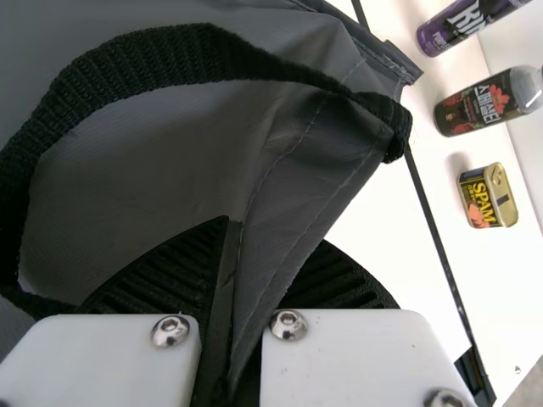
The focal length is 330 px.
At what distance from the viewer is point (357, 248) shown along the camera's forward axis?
40.7 cm

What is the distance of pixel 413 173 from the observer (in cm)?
47.6

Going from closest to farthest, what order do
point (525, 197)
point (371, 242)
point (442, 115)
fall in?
point (371, 242), point (442, 115), point (525, 197)

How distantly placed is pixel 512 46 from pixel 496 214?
31.9 centimetres

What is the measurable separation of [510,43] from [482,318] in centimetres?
47.6

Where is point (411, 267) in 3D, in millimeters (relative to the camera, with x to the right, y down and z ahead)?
(190, 94, 447)

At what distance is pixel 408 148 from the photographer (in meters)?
0.478

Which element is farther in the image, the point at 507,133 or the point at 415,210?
the point at 507,133

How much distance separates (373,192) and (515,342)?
0.369 metres

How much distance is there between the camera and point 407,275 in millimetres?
441

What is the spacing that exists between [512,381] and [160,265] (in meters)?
0.639

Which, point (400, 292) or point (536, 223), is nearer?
point (400, 292)

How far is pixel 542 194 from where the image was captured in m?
0.615

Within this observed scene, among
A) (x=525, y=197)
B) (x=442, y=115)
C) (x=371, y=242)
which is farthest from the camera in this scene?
(x=525, y=197)

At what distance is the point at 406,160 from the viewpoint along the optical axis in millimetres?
473

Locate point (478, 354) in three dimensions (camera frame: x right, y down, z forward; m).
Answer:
(0.307, 0.233, 0.486)

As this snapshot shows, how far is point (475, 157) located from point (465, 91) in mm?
134

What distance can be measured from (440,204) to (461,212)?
0.165ft

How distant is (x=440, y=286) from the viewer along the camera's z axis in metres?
0.469

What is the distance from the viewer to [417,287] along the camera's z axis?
445 millimetres

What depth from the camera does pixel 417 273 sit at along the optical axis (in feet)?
1.475

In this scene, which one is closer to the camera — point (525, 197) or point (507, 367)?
point (507, 367)

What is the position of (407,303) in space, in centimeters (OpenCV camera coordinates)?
(17.9, 13.9, 43.2)
